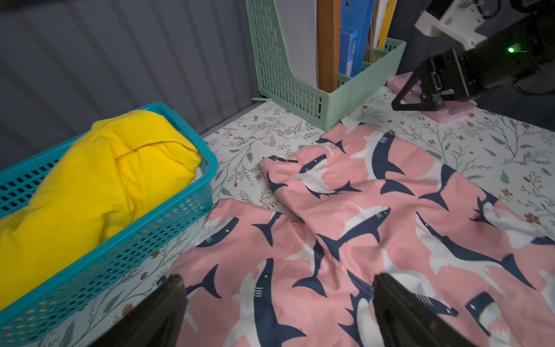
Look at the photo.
**Question:** How much more forward travel do the fingers need to be level with the yellow cloth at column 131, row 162? (Unit: mm)
**Answer:** 177 millimeters

**Question:** Give the horizontal offset in the image from the fingertips to the yellow cloth. (Unit: mm)
**Answer:** left 195 millimeters

**Question:** In the wrist view, how should the gripper be shifted to sit in line with the basket at column 49, row 304? (Unit: mm)
**Answer:** left 269 millimeters / down 145 millimeters

**Question:** How far away from the fingertips is the pink shark-printed fabric shorts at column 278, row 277? (Unit: mm)
**Answer:** 201 millimeters

